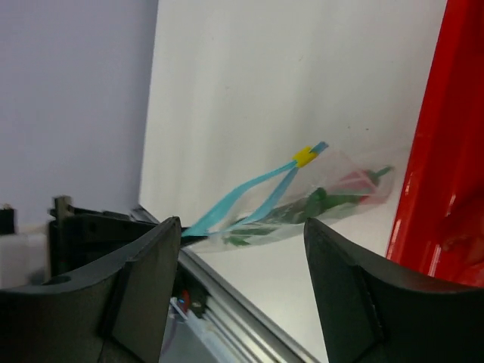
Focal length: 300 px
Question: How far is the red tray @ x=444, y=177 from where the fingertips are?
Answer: 8.0in

